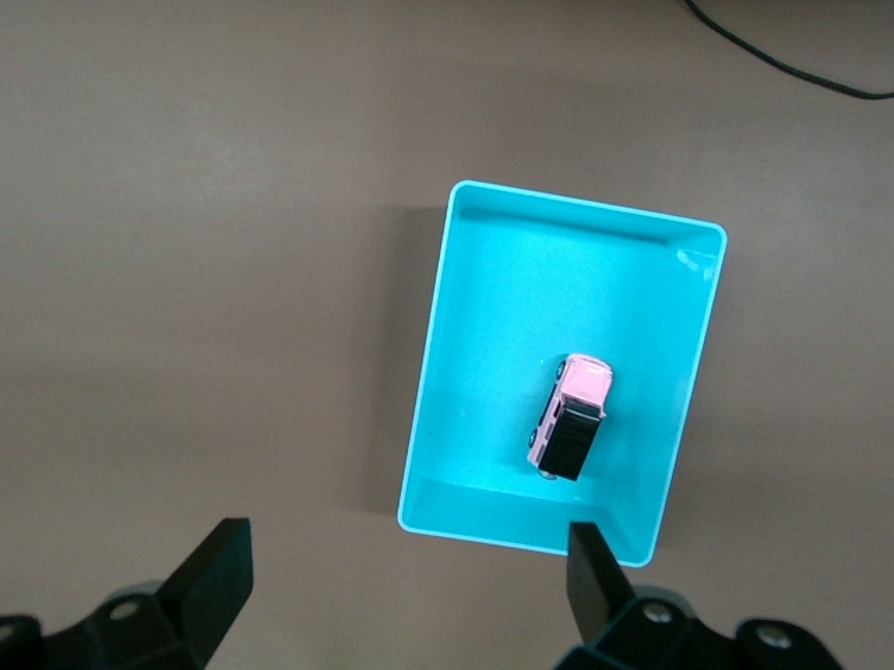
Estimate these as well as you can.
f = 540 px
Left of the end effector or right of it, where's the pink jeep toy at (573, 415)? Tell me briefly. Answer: Confirmed: right.
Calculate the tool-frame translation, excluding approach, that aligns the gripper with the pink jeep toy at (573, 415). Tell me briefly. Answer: You'd move 135 mm right and 59 mm down.
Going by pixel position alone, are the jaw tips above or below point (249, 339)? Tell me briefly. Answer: The jaw tips appear below point (249, 339) in the frame.
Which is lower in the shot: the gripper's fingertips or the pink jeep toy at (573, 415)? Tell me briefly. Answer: The gripper's fingertips are lower in the shot.
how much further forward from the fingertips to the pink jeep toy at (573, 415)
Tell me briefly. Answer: About 360 mm.
